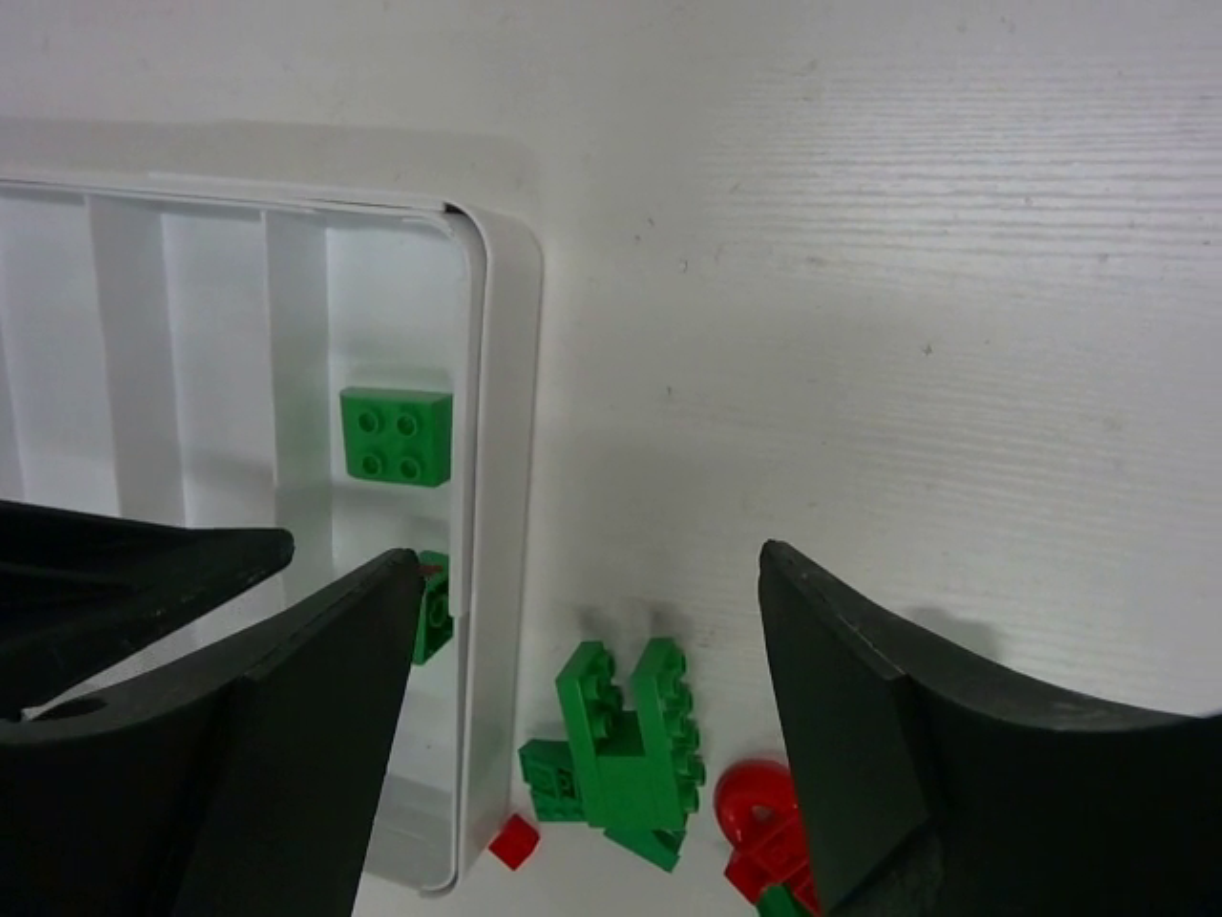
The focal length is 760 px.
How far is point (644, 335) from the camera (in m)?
0.270
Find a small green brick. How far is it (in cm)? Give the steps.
Pixel: (434, 629)
Edge pixels: (432, 655), (438, 552)
Size in the image = √((438 − 432)² + (655 − 552)²) = 103 px
Real size ≈ 4.0 cm
Depth = focal length × real size ÷ size in the image = 760 × 4.0 ÷ 103 = 29.5 cm
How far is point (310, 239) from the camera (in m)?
0.278
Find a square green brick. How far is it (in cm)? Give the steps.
Pixel: (396, 428)
Edge pixels: (393, 483), (396, 391)
Size in the image = √((396 − 393)² + (483 − 391)²) = 92 px
Real size ≈ 3.4 cm
Depth = focal length × real size ÷ size in the image = 760 × 3.4 ÷ 92 = 28.1 cm
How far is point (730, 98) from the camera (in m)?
0.244
